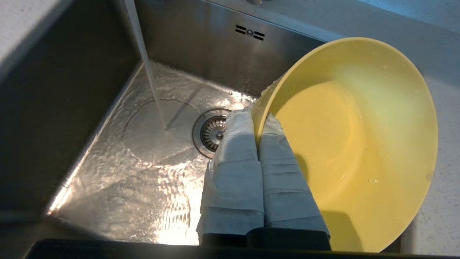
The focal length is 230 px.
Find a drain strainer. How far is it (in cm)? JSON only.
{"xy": [210, 123], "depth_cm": 51.3}
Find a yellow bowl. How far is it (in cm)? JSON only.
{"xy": [349, 101], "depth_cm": 18.2}
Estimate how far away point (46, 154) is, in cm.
37.2
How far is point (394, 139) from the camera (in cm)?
17.7
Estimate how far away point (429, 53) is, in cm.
34.3
